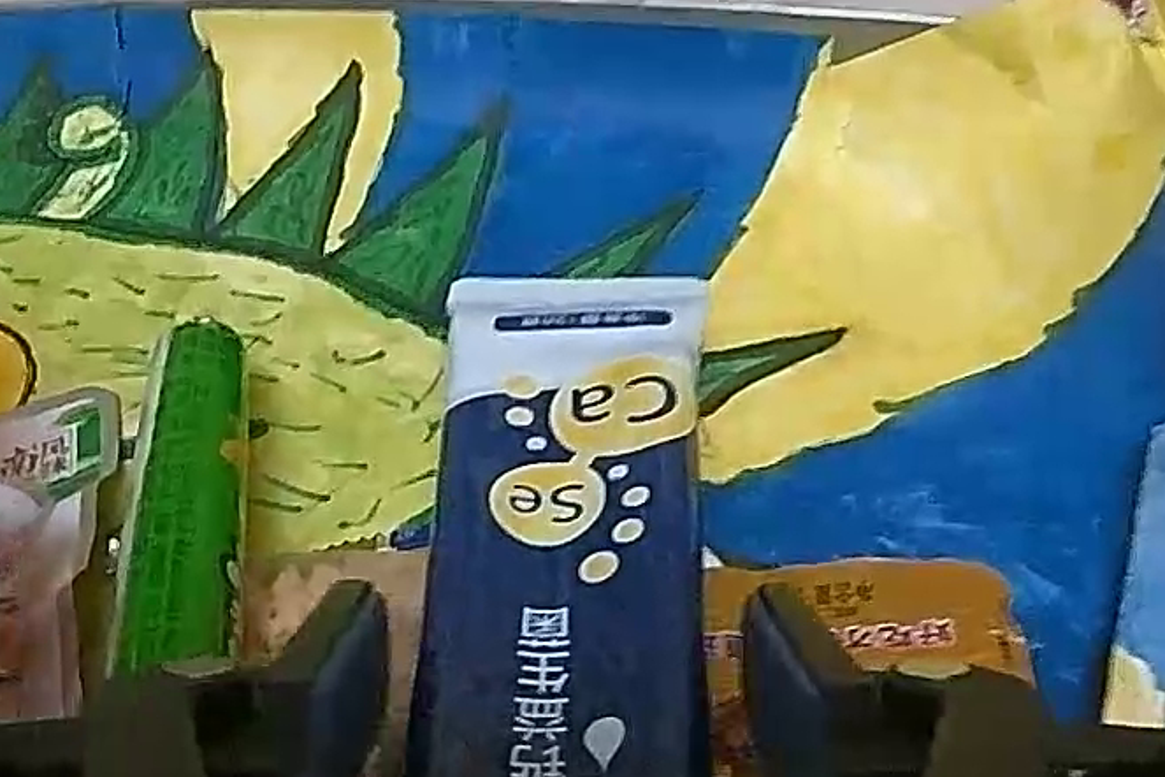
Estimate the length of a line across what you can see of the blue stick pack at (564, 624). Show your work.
Physical size: about 3.5 cm
Opposite edges: (425, 626), (699, 624)
Apparent size = sqrt((699 - 425)^2 + (626 - 624)^2) = 274 px
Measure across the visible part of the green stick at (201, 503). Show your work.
Physical size: about 1.7 cm
Opposite edges: (132, 493), (247, 510)
Apparent size = sqrt((247 - 132)^2 + (510 - 493)^2) = 116 px
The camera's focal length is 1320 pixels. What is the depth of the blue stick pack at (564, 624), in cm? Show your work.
Depth = focal length * physical size / apparent size = 1320 * 3.5 / 274 = 16.9 cm
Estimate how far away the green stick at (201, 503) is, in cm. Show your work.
Depth = focal length * physical size / apparent size = 1320 * 1.7 / 116 = 19.3 cm
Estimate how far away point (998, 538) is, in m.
0.21
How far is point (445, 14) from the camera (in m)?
0.31
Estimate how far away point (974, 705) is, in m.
0.09
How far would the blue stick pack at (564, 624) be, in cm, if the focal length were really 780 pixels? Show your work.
Depth = focal length * physical size / apparent size = 780 * 3.5 / 274 = 10.0 cm
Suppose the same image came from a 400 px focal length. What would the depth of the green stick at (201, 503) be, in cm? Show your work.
Depth = focal length * physical size / apparent size = 400 * 1.7 / 116 = 5.9 cm
